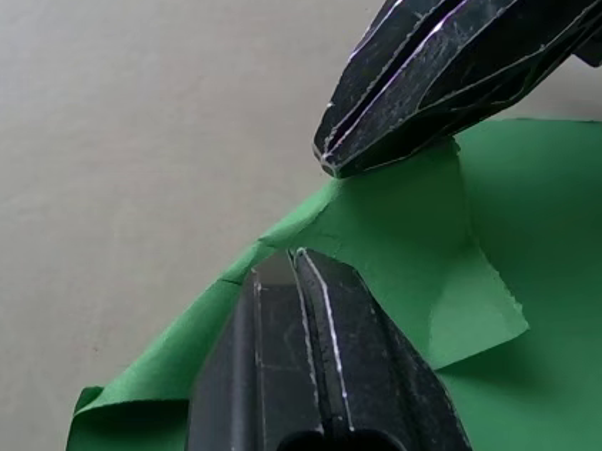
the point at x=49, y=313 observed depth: 9.5 cm
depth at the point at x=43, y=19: 14.2 cm
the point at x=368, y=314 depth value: 7.2 cm
